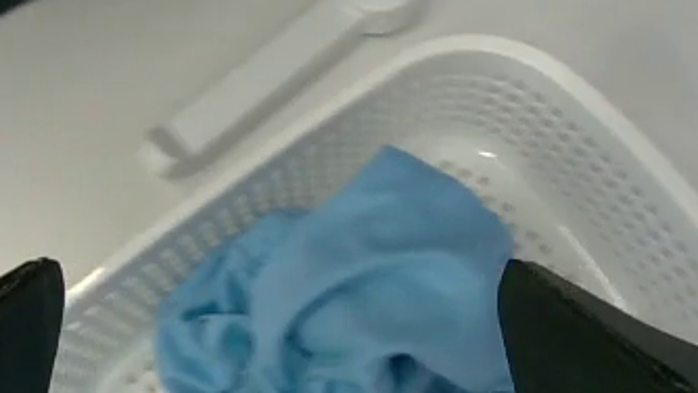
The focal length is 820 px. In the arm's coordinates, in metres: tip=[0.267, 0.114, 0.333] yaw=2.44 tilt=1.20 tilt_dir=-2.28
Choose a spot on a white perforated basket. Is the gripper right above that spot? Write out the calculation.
White perforated basket: at (598, 207)
Going straight down, the gripper lands at: (284, 378)
Error right in the image ~ 0.177 m
Error up in the image ~ 0.099 m
Image right, in the arm's axes = (cos(yaw), sin(yaw)) = (cos(2.44), sin(2.44)) = (-0.764, 0.645)
Image up, in the arm's axes = (-sin(yaw), cos(yaw)) = (-0.645, -0.764)
Move = error right * image right + error up * image up = 0.177 * (-0.764, 0.645) + 0.099 * (-0.645, -0.764) = (-0.199, 0.039) m
Goal = tip + move = (0.267, 0.114) + (-0.199, 0.039) = (0.068, 0.153) m
Distance to move = sqrt((-0.199)**2 + 0.039**2) = 0.203 m
Lined up (within 0.02 m)? 0.203 >= 0.02, so no
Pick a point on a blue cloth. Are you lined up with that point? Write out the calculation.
Blue cloth: at (329, 348)
Going straight down, the gripper lands at: (284, 378)
Error right in the image ~ 0.018 m
Error up in the image ~ 0.010 m
Image right, in the arm's axes = (cos(yaw), sin(yaw)) = (cos(2.44), sin(2.44)) = (-0.764, 0.645)
Image up, in the arm's axes = (-sin(yaw), cos(yaw)) = (-0.645, -0.764)
Move = error right * image right + error up * image up = 0.018 * (-0.764, 0.645) + 0.010 * (-0.645, -0.764) = (-0.020, 0.004) m
Goal = tip + move = (0.267, 0.114) + (-0.020, 0.004) = (0.247, 0.118) m
Distance to move = sqrt((-0.020)**2 + 0.004**2) = 0.02040 m
Lined up (within 0.02 m)? 0.02040 >= 0.02, so no
